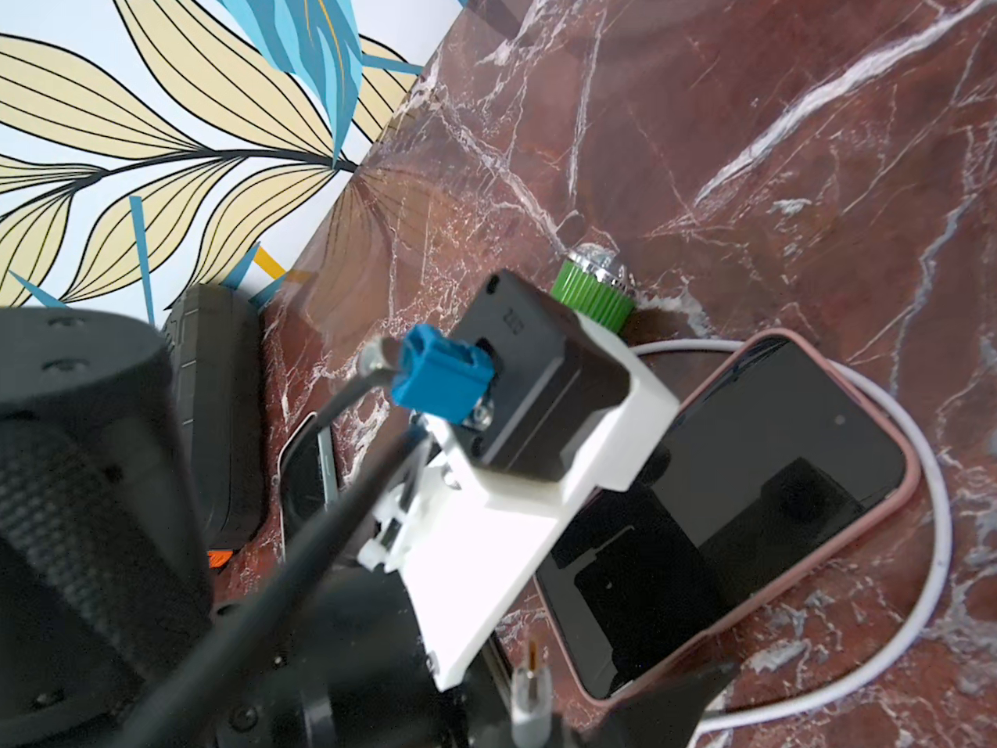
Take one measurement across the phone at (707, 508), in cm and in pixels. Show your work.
True size ≈ 15.0 cm
Edges: (552, 622), (862, 396)
Apparent size = √((862 - 552)² + (622 - 396)²) = 384 px
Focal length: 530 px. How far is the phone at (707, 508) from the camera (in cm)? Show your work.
Depth = focal length · true size / apparent size = 530 · 15.0 / 384 = 20.7 cm
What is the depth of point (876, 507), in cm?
16.5
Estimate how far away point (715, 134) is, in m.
0.248
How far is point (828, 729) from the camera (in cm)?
17.3
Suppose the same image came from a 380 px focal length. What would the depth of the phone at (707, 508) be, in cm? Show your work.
Depth = focal length · true size / apparent size = 380 · 15.0 / 384 = 14.8 cm
